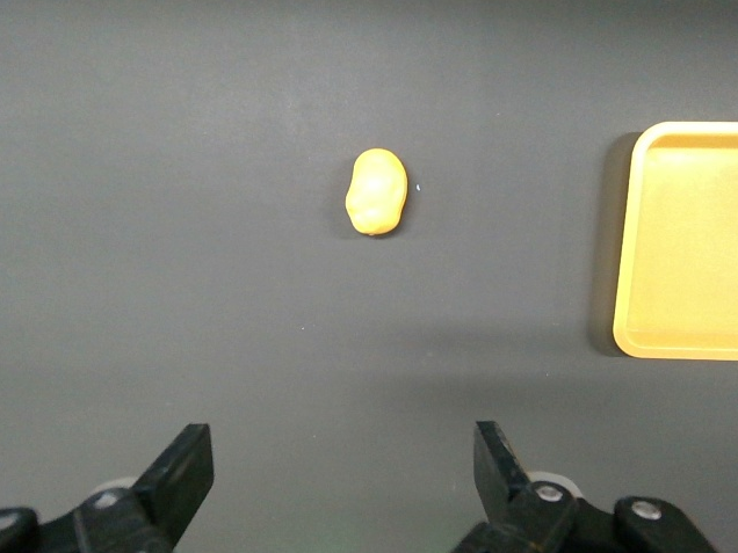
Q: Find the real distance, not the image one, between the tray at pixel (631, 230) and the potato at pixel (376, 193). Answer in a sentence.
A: A string stretched from the tray at pixel (631, 230) to the potato at pixel (376, 193) would measure 0.287 meters.
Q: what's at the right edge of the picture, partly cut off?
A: a shallow yellow tray
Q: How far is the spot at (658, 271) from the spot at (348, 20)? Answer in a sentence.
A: From the spot at (658, 271) to the spot at (348, 20) it is 0.461 meters.
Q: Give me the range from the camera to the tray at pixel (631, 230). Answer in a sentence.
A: The camera is separated from the tray at pixel (631, 230) by 0.494 meters.
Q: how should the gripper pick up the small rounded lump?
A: Close the jaws gently across its narrower sides, since it's smooth and rounded and could slip.
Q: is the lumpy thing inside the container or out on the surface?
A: It's out on the grey surface, to the left of the container.
